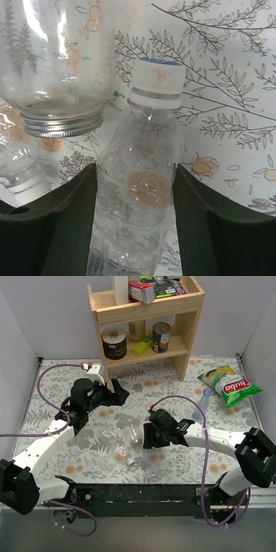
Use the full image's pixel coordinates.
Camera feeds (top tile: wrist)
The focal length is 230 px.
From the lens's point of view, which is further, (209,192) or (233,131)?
(233,131)

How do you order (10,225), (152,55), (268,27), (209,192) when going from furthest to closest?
(152,55)
(268,27)
(209,192)
(10,225)

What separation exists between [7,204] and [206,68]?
0.891 ft

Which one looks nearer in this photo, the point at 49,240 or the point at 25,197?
the point at 49,240

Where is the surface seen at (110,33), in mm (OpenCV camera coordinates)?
(-19, -74, 160)

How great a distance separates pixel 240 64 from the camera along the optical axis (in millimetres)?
142

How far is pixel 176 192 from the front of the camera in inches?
5.76

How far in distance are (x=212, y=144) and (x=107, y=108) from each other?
8.6 cm

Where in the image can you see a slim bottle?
(138, 196)

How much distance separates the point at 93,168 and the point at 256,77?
11.7cm

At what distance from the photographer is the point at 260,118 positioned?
15.0 centimetres

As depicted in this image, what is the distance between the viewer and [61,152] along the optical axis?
0.216 meters

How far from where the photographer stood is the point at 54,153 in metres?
0.219

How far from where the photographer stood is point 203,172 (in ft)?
0.578

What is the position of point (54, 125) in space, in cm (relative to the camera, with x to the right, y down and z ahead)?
(-4.8, -0.7, 13.2)

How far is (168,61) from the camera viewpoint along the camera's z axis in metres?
0.146

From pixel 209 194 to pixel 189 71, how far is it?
0.300 ft

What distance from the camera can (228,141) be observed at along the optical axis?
0.162 meters
